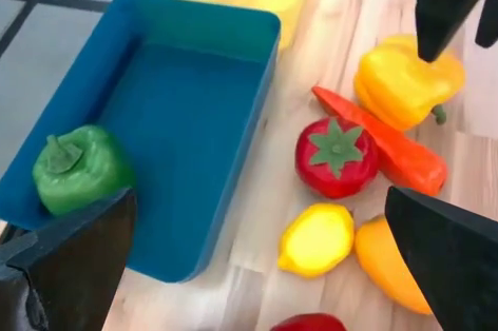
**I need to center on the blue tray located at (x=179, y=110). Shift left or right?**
left

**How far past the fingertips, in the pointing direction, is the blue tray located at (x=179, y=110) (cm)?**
26.5cm

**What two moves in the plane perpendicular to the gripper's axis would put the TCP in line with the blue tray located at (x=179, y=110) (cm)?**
6.6cm to the left, then 3.6cm down

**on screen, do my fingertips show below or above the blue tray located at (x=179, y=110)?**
below

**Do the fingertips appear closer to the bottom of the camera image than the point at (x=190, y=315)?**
no

